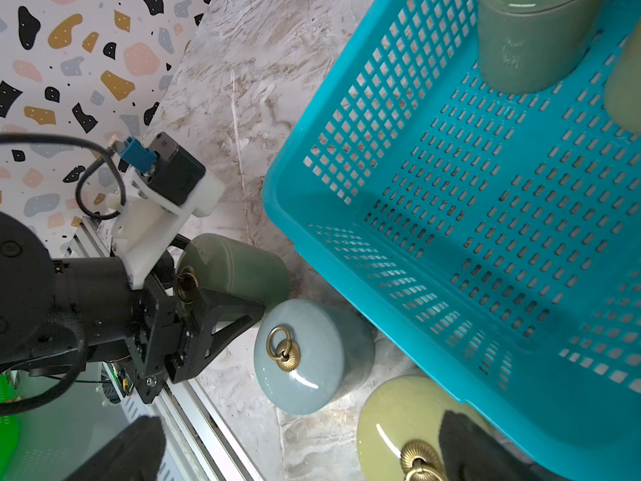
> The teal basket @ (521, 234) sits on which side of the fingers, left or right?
Right
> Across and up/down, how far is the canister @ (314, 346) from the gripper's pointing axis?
1 centimeter right, 6 centimeters down
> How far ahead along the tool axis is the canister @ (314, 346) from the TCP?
10 centimeters
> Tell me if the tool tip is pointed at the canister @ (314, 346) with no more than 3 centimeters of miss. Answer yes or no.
No
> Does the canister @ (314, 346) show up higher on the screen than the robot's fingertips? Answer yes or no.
Yes
